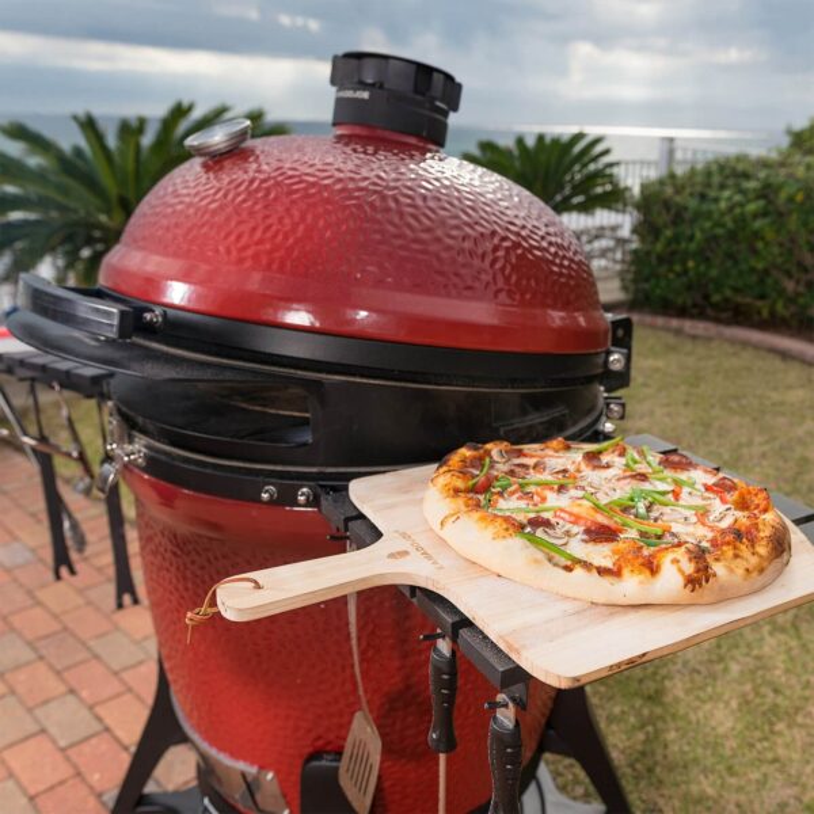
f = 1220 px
Say which is more distant from the camera: the grill spatula or the leather hanging loop. -> the grill spatula
How far is the ceramic grill dome from me, looking through this camera in centimetres? -> 112.9 centimetres
So how long's the pizza crust in centimetres? -> 28.4 centimetres
Can you estimate how long the black top vent cap is in centimetres? -> 13.5 centimetres
How big is the baked pizza along its longest side in centimetres? -> 32.2 centimetres
Estimate, in the real 3D scene, the distance from the pizza crust seen at x=592, y=582 to the ceramic grill dome seen at x=361, y=246. [centimetres] -> 38.1 centimetres
